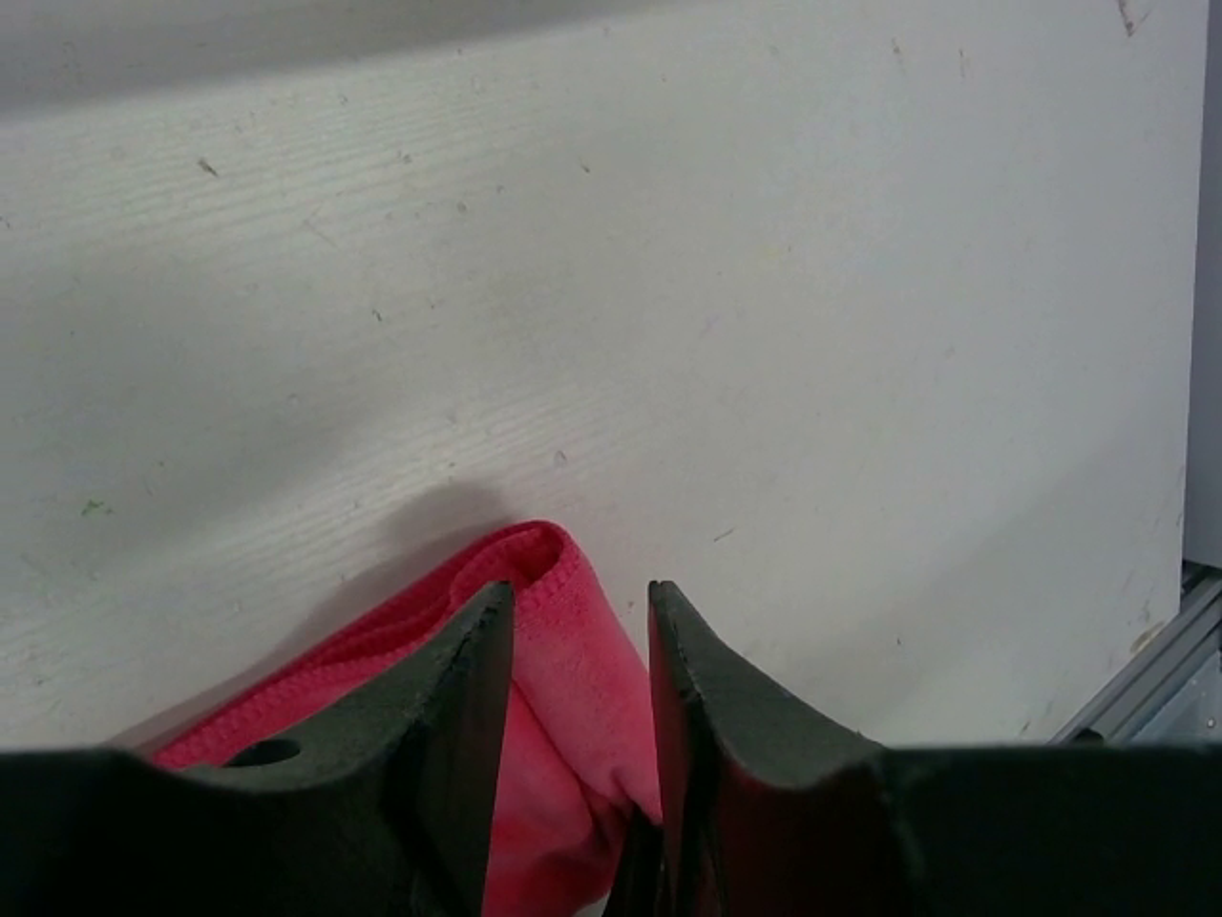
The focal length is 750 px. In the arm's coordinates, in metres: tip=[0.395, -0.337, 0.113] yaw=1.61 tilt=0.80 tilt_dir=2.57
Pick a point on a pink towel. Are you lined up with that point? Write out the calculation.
Pink towel: pixel (579, 765)
Going straight down, the gripper lands at: (431, 485)
Error right in the picture: about 0.036 m
Error up in the picture: about -0.093 m
Picture right, in the arm's axes = (cos(yaw), sin(yaw)) = (cos(1.61), sin(1.61)) = (-0.039, 0.999)
Picture up, in the arm's axes = (-sin(yaw), cos(yaw)) = (-0.999, -0.039)
Move = error right * picture right + error up * picture up = 0.036 * (-0.039, 0.999) + (-0.093) * (-0.999, -0.039) = (0.092, 0.040) m
New position = tip + move = (0.395, -0.337) + (0.092, 0.040) = (0.487, -0.297) m
Length of the move = sqrt(0.092^2 + 0.040^2) = 0.100 m
Lined up (within 0.02 m)? 0.100 >= 0.02, so no
